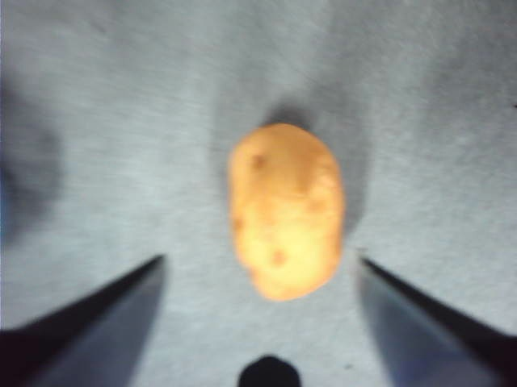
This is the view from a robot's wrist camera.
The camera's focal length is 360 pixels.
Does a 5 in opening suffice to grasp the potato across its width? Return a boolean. True
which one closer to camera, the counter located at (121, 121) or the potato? The potato is closer.
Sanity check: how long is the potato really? It measures roughly 3.6 in.
